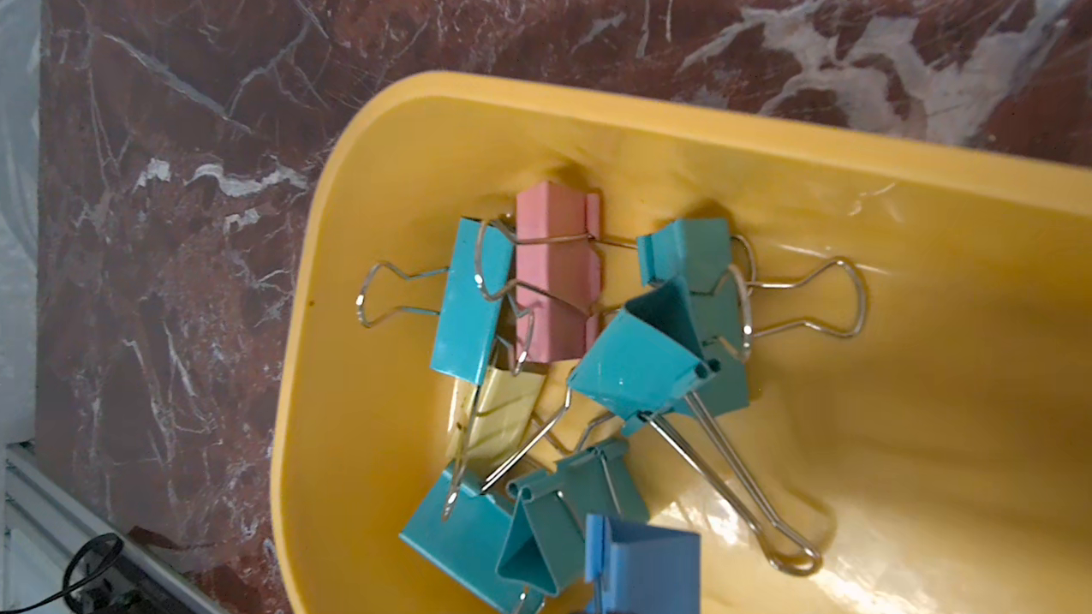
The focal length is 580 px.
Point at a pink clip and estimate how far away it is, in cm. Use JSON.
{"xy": [551, 208], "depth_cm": 17.2}
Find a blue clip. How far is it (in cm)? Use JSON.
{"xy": [586, 486], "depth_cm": 16.2}
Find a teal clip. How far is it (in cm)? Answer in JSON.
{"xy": [460, 544], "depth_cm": 18.3}
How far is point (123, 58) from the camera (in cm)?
39.1
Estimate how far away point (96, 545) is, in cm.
40.0
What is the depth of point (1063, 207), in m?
0.081
